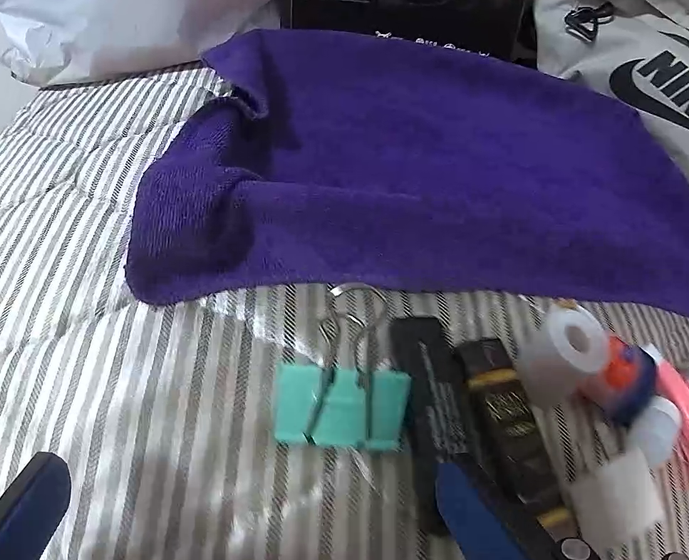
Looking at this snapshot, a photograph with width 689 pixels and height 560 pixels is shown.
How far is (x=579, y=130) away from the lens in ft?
1.033

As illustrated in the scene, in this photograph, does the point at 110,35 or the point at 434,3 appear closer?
the point at 110,35

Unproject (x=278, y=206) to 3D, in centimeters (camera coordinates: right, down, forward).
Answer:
(-2.4, -2.7, 15.8)

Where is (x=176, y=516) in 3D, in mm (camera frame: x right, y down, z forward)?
(-49, 72, 112)

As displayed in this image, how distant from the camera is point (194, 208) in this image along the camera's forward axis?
143 mm

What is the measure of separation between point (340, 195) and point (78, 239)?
127 millimetres

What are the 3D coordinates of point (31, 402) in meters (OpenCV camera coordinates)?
(-0.113, 0.044, 0.126)

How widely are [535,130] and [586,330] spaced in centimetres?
20.8

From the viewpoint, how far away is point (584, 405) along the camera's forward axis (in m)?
0.159

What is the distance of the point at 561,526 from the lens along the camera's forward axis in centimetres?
11.7

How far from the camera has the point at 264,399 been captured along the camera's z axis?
0.471ft

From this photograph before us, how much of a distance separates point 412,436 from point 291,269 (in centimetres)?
8.0

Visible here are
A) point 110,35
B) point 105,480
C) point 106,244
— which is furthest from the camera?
point 110,35

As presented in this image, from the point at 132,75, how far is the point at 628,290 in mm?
379

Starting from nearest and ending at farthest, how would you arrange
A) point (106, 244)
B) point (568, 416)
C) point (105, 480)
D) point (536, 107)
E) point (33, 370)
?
point (105, 480) < point (33, 370) < point (568, 416) < point (106, 244) < point (536, 107)

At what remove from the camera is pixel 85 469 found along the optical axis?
115 millimetres

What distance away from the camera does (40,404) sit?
126 mm

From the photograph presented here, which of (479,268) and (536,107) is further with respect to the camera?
(536,107)

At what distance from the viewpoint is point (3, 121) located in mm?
433

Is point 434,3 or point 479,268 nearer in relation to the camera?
point 479,268

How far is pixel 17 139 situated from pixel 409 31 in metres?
0.331

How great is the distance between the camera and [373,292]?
0.592 ft

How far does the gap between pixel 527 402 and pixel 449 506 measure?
0.205 feet
